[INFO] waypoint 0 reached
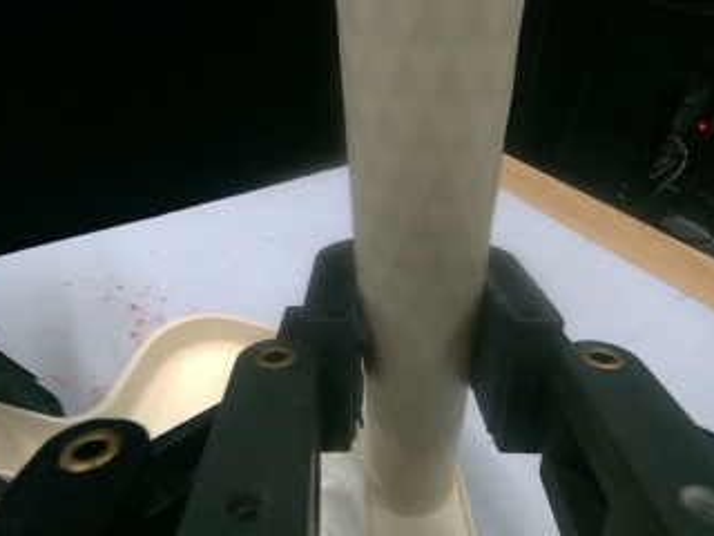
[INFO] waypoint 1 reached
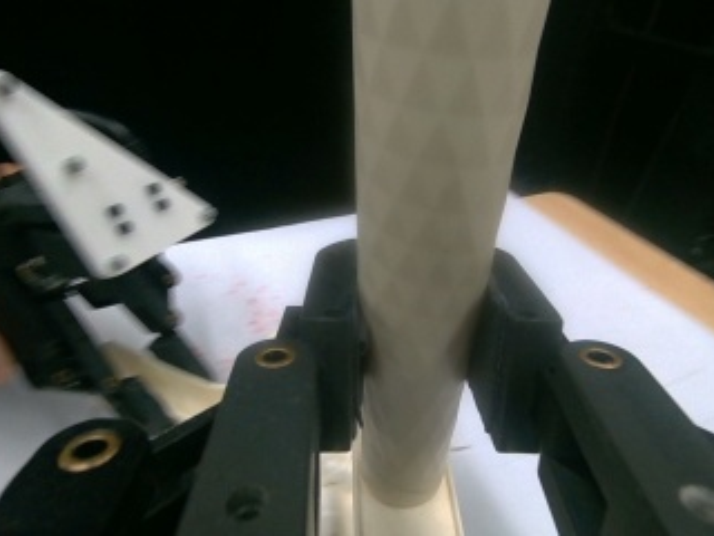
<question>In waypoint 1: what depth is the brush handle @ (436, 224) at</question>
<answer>7cm.</answer>
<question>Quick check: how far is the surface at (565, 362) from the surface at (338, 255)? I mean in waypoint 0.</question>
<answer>5cm.</answer>
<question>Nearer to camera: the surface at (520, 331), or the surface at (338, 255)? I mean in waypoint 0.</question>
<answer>The surface at (520, 331).</answer>
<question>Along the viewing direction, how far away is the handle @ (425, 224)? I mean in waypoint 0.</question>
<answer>7cm.</answer>
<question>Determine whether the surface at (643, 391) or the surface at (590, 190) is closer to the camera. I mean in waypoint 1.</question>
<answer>The surface at (643, 391).</answer>
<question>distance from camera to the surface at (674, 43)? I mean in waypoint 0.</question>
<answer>116cm.</answer>
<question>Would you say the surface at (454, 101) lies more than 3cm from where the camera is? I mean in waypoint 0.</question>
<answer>Yep.</answer>
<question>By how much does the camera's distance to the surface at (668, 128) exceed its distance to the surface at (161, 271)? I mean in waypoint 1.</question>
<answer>95cm.</answer>
